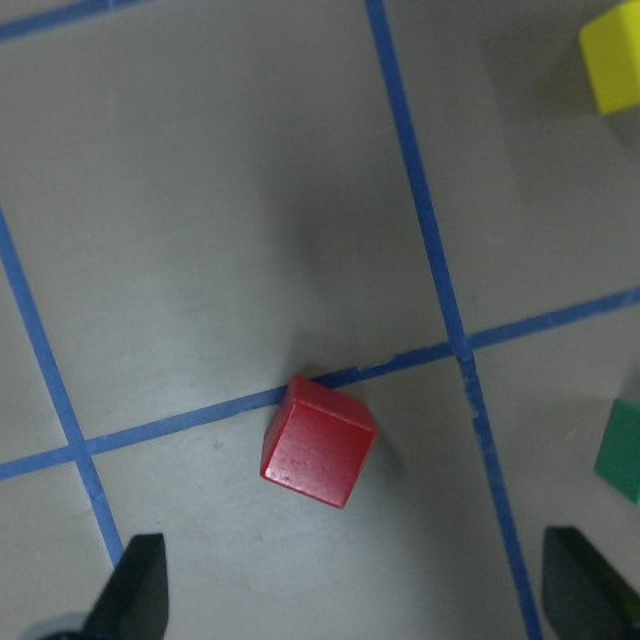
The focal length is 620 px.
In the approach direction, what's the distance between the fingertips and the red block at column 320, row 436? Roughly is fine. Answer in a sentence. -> Only counting the approach direction, the red block at column 320, row 436 is forward of the fingertip plane by 16 cm.
